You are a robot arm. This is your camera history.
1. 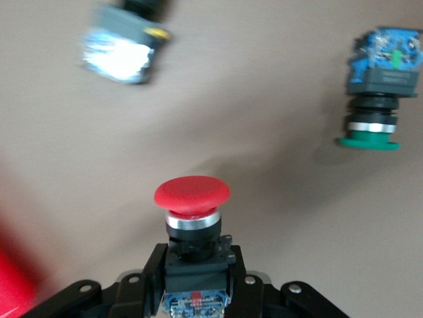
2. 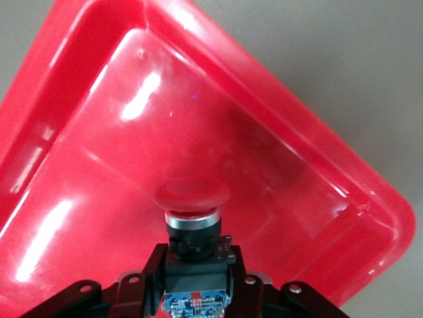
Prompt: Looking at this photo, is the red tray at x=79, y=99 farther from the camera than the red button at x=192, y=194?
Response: yes

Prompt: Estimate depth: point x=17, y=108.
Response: Maybe 134mm.

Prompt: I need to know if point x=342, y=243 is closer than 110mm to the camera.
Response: no

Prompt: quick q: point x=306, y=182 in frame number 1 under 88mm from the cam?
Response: no

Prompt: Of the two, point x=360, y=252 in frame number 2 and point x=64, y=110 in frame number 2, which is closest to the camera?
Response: Going with point x=64, y=110 in frame number 2.

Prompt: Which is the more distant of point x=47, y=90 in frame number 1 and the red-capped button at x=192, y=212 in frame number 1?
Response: My answer is point x=47, y=90 in frame number 1.

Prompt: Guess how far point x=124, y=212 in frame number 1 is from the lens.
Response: Point x=124, y=212 in frame number 1 sits about 216mm away.

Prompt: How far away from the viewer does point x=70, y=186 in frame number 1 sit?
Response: The depth is 209mm.

